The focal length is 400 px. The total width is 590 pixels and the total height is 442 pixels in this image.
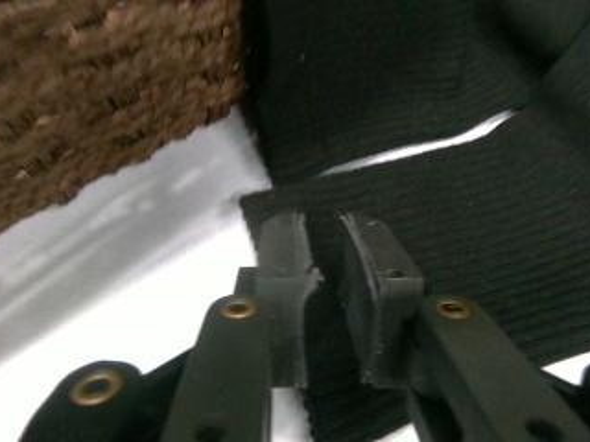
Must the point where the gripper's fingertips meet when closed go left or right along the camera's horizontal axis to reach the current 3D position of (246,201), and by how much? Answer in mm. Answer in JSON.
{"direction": "left", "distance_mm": 21}

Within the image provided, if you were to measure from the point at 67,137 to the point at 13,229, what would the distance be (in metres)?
0.037

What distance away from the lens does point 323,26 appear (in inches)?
4.35

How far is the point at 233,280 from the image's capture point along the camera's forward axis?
0.116 meters

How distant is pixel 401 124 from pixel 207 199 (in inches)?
2.78

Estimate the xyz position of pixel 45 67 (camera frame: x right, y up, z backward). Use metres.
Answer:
(-0.053, 0.033, -0.083)

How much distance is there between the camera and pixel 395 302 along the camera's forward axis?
0.237ft

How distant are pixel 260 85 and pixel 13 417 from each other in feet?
0.356

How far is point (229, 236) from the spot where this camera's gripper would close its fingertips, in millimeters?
27

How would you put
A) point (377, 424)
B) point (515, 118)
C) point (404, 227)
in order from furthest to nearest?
point (515, 118)
point (404, 227)
point (377, 424)

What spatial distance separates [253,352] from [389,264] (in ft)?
0.106

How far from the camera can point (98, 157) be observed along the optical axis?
107 mm

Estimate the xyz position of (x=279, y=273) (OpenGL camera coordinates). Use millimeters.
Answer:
(-3, -10, -75)

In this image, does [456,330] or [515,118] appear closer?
[456,330]

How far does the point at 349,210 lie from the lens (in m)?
0.110

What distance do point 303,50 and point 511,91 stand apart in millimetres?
92

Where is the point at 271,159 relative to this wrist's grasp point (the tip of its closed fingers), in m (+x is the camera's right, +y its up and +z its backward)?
(-0.013, 0.026, -0.007)

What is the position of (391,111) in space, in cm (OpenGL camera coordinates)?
(3.3, 3.7, -13.7)

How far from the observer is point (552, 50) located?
15.6 cm

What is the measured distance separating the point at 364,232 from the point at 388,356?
2.8 cm

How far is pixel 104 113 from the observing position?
0.100 metres

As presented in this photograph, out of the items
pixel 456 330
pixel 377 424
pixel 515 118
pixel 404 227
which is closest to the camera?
pixel 456 330

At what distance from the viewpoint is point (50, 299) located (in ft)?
0.352

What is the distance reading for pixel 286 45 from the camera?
107 mm

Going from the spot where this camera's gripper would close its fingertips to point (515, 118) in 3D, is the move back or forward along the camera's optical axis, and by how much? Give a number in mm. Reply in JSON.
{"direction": "forward", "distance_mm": 36}

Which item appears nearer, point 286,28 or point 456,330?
point 456,330

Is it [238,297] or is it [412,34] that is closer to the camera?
[238,297]
